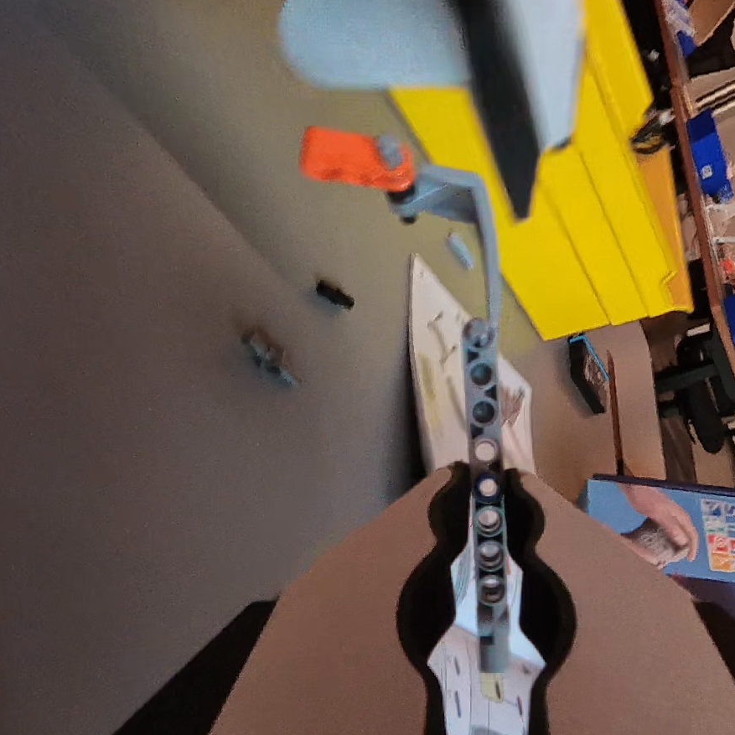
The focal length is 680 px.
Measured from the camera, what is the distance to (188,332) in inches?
8.47

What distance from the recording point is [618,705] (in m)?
0.068

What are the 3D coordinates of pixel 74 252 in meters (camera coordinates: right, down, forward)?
(-0.069, -0.024, 0.197)

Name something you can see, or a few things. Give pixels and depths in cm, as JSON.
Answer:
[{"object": "black pin", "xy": [334, 294], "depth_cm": 27.7}, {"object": "small orange connector", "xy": [347, 154], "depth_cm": 16.8}]

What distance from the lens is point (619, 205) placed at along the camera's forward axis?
1.288ft

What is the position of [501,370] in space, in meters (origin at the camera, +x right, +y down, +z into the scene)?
(0.082, 0.004, 0.401)

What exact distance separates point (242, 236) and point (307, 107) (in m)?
0.094

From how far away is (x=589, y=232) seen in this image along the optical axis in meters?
0.411

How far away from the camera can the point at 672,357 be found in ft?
13.115

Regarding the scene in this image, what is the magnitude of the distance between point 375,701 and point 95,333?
0.140m

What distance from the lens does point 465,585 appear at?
10.25 inches

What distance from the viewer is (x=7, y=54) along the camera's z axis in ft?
0.677

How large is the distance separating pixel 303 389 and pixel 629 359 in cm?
55.4

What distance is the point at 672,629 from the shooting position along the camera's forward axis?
78 millimetres
